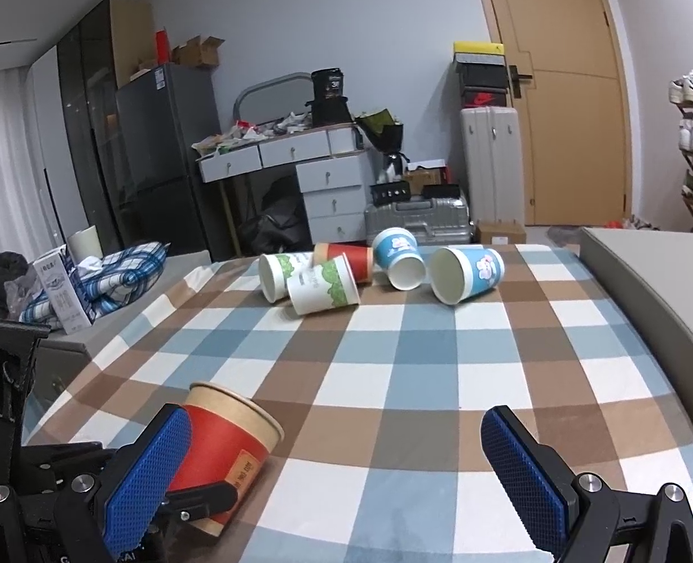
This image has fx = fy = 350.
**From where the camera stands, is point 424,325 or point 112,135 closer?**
point 424,325

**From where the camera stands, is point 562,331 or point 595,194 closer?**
point 562,331

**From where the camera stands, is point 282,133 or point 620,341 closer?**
point 620,341

